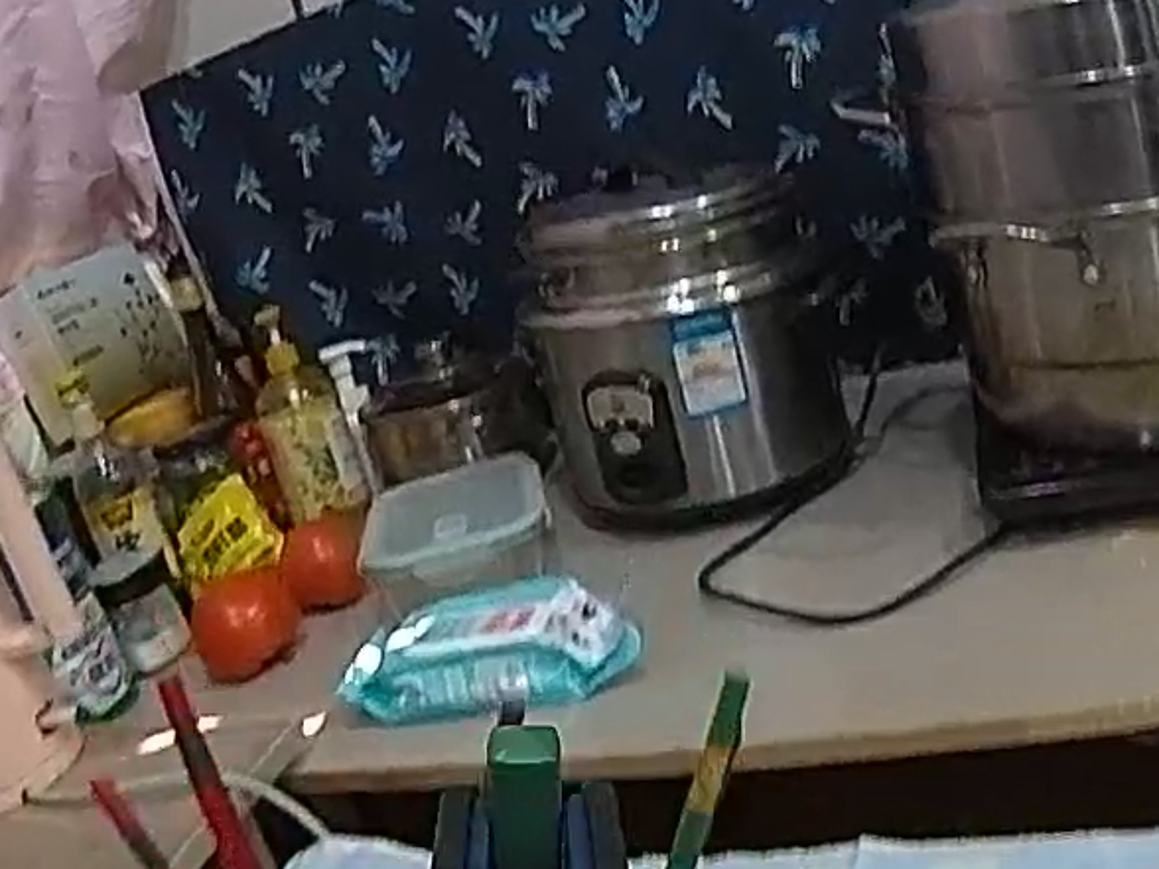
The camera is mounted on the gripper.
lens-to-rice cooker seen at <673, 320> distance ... 91 centimetres
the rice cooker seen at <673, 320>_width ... 23 centimetres
